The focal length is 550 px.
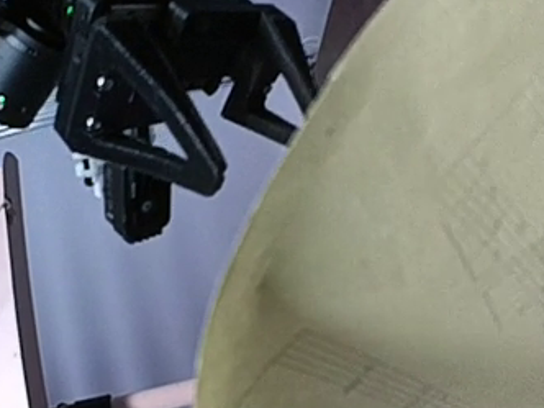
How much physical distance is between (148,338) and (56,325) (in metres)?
0.148

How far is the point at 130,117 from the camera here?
23.6 cm

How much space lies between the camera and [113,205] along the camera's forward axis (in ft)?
0.973

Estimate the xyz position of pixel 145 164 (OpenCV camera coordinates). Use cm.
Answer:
(-5.3, -1.7, 22.7)

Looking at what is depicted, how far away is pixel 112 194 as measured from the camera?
0.294 m

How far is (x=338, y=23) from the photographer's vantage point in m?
0.810

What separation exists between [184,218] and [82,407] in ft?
1.739

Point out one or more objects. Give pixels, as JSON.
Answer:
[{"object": "sheet", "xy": [480, 261]}]

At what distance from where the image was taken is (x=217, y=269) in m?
0.841

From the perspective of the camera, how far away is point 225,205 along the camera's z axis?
34.92 inches

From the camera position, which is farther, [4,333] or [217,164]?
[4,333]

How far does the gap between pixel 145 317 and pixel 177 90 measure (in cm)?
64.7

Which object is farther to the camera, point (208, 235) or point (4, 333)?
point (208, 235)

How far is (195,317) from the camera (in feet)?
2.643

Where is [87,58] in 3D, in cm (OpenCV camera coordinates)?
(-7.5, -6.2, 21.5)

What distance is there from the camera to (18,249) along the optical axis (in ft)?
1.229

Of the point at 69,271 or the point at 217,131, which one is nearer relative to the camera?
the point at 69,271

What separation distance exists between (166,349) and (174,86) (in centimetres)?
63.9
